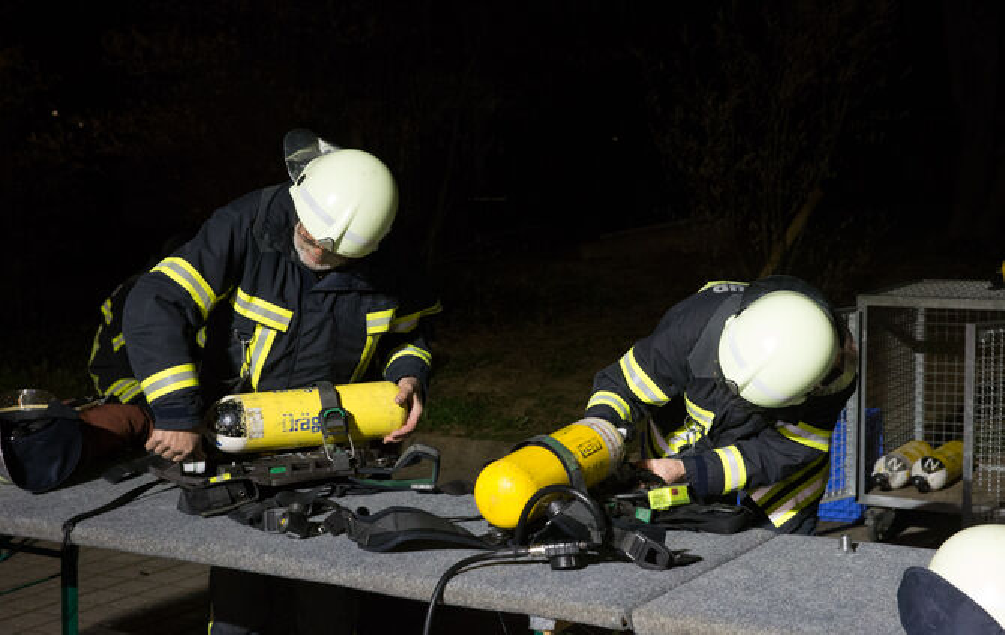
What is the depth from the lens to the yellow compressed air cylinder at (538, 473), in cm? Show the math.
Opposite edges: (476, 508), (620, 433)
True size parallel to the image plane ~ 40.9 cm
Size in pixels = sqrt((620 - 476)**2 + (508 - 433)**2) = 162 px
Focal length ~ 1060 px
Depth = focal length * true size / size in pixels = 1060 * 40.9 / 162 = 267.6 cm
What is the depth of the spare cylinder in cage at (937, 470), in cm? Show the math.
Opposite edges: (912, 483), (963, 453)
True size parallel to the image plane ~ 30.1 cm
Size in pixels = sqrt((963 - 912)**2 + (483 - 453)**2) = 59 px
Depth = focal length * true size / size in pixels = 1060 * 30.1 / 59 = 540.8 cm
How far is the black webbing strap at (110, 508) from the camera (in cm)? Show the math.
Opposite edges: (62, 548), (155, 479)
True size parallel to the image plane ~ 32.8 cm
Size in pixels = sqrt((155 - 62)**2 + (548 - 479)**2) = 116 px
Depth = focal length * true size / size in pixels = 1060 * 32.8 / 116 = 299.7 cm
